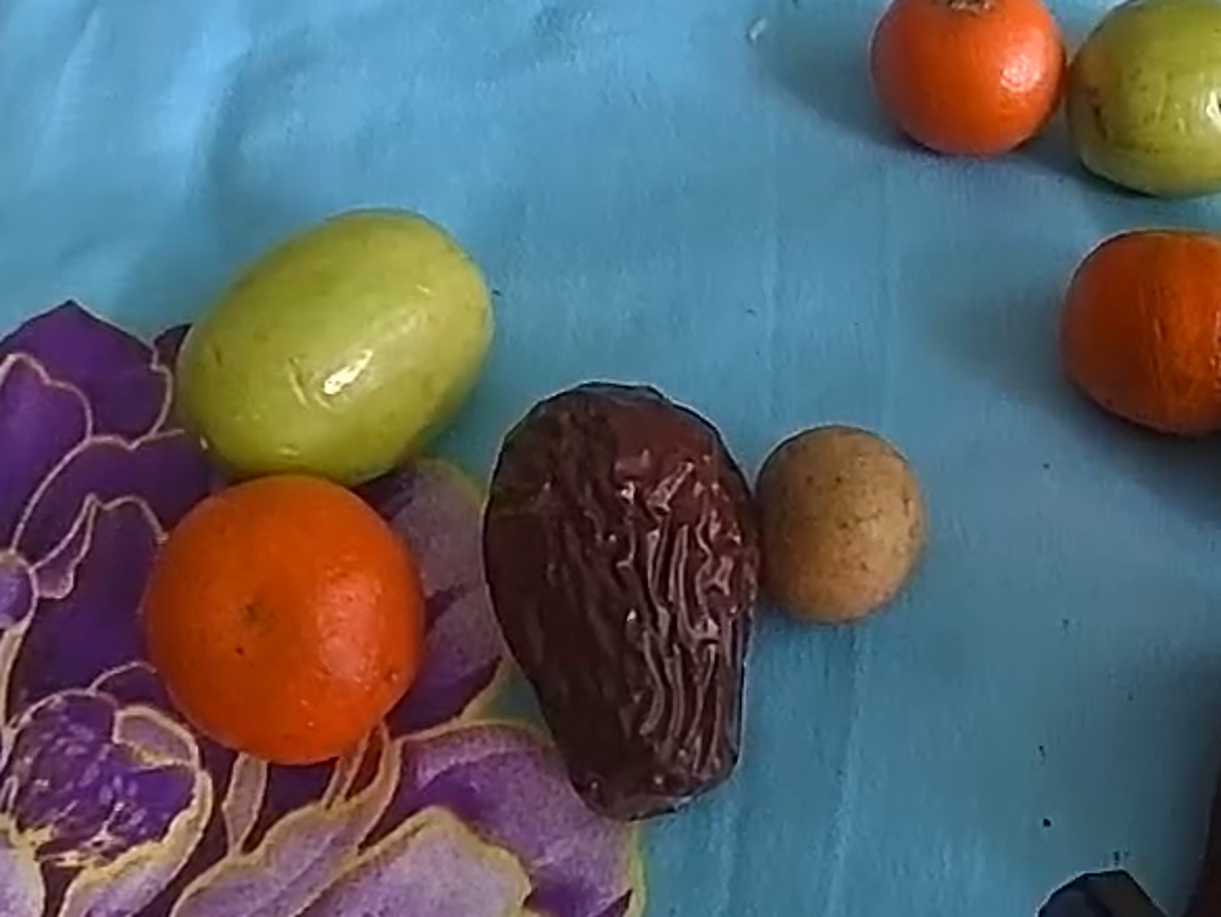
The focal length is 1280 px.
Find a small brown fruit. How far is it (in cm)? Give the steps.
Position in the image: (842, 528)
Opposite edges: (841, 426), (841, 622)
Size in the image = 622 - 426 = 196 px
Actual size: about 2.6 cm
Distance from the camera = focal length * actual size / size in the image = 1280 * 2.6 / 196 = 17.0 cm
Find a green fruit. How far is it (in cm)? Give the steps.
Position in the image: (344, 340)
Opposite edges: (225, 466), (450, 240)
Size in the image = sqrt((450 - 225)^2 + (466 - 240)^2) = 319 px
Actual size: about 4.7 cm
Distance from the camera = focal length * actual size / size in the image = 1280 * 4.7 / 319 = 18.9 cm
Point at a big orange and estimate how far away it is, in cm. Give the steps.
Position in the image: (286, 595)
Opposite edges: (184, 519), (383, 718)
Size in the image = sqrt((383 - 184)^2 + (718 - 519)^2) = 281 px
Actual size: about 3.7 cm
Distance from the camera = focal length * actual size / size in the image = 1280 * 3.7 / 281 = 16.9 cm
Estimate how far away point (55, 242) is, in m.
0.23
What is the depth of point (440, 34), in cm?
24.6
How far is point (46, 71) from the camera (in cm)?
25.9
